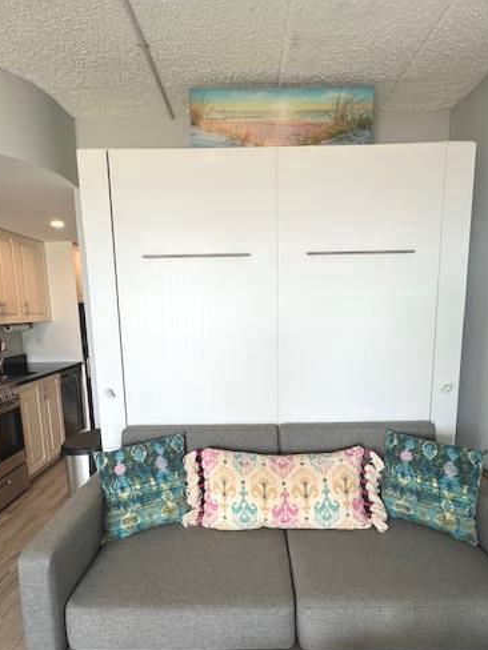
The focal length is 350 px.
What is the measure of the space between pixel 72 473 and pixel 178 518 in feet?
3.14

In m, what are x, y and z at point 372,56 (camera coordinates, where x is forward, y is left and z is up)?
(1.85, -0.62, 1.28)

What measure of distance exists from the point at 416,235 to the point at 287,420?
3.86 ft

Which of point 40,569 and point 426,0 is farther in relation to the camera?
point 426,0

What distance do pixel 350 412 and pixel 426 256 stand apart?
905 mm

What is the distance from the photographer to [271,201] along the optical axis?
1.86 meters

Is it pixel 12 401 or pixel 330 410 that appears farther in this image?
pixel 12 401

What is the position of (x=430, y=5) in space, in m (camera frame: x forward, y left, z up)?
(1.56, -0.75, 1.27)

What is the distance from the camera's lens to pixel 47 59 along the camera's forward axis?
185cm

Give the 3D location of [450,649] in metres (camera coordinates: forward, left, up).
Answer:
(1.11, -0.71, -1.12)

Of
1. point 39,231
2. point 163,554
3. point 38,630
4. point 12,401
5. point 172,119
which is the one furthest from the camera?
point 39,231

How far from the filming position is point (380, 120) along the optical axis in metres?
2.31

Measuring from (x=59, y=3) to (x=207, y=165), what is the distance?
2.59ft

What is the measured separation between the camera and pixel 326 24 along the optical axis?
1651mm

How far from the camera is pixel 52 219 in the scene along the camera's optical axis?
3.16m

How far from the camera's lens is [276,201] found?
73.3 inches

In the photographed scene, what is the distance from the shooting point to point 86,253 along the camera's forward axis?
74.9 inches

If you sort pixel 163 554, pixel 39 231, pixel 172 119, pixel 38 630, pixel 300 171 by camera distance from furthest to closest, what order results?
pixel 39 231 → pixel 172 119 → pixel 300 171 → pixel 163 554 → pixel 38 630

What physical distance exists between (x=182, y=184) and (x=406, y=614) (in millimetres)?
2043

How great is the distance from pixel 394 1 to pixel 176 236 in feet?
4.25

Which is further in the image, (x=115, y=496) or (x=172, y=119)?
(x=172, y=119)

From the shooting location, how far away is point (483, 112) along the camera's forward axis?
2.01 meters

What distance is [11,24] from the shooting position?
1636 millimetres
